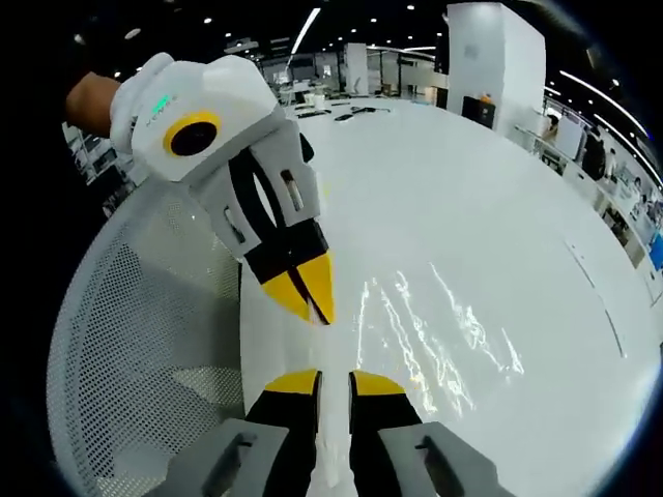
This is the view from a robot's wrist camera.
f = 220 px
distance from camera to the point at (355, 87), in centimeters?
approx. 443.8 cm
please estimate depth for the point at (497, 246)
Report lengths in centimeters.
approx. 25.7 cm
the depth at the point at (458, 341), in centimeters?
approx. 18.2 cm
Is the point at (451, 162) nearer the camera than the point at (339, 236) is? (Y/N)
N
